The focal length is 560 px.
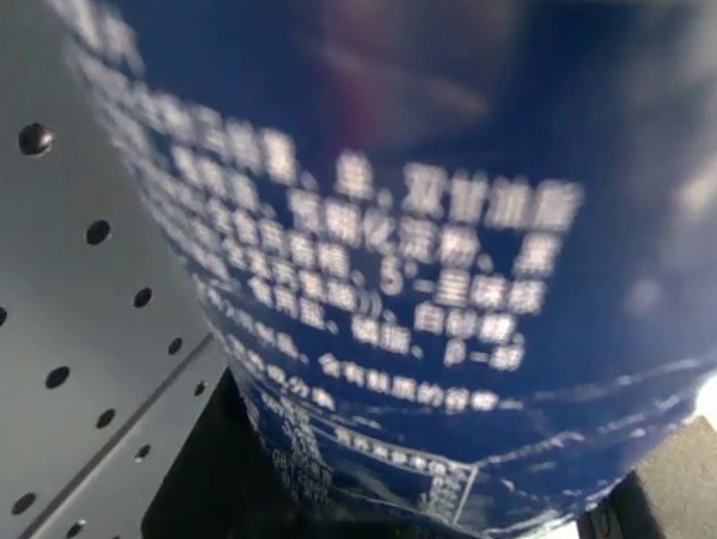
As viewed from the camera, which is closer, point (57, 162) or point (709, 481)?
point (709, 481)

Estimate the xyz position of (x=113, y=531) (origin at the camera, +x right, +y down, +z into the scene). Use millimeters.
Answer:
(-74, 79, 172)

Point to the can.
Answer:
[404, 227]

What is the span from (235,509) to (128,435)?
0.097 meters

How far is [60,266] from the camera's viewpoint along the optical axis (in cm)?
11.6

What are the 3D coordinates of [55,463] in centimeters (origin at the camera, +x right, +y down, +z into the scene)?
(-7.3, 4.7, 13.8)

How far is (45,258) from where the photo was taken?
112 mm

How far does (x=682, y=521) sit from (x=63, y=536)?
0.500 ft

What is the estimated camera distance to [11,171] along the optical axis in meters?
0.099

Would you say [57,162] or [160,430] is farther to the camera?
[160,430]

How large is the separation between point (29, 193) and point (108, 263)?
26mm

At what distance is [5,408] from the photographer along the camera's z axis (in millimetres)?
119

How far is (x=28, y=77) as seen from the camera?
94 millimetres

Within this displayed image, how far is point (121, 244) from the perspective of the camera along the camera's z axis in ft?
0.417

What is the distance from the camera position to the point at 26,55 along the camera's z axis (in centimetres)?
9.2

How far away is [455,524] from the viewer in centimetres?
6.8

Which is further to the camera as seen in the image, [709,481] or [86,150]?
[86,150]
